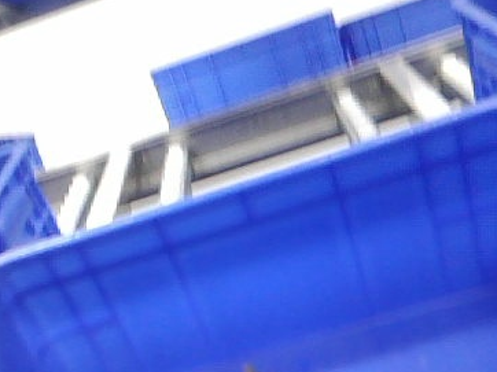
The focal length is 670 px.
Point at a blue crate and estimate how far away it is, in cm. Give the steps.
Pixel: (198, 88)
Endpoints: (160, 100), (339, 40)
Apparent size = √((339 − 160)² + (100 − 40)²) = 189 px
Real size ≈ 41.7 cm
Distance from the camera = focal length × real size / apparent size = 670 × 41.7 / 189 = 147.8 cm
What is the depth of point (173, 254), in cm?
53.2
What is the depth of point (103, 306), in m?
0.554
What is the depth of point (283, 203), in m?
0.514
